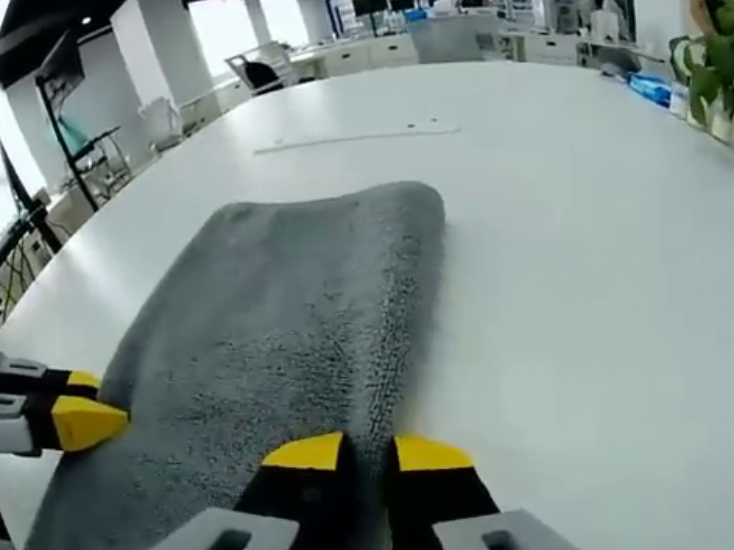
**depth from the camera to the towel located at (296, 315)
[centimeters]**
Maybe 16.3 cm.

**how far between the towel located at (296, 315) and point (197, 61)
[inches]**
About 193.8 in.

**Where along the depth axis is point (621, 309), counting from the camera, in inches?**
5.5 in, roughly.

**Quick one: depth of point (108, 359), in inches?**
7.7 in, roughly.

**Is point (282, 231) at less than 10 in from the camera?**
yep

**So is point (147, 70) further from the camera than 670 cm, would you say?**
nope

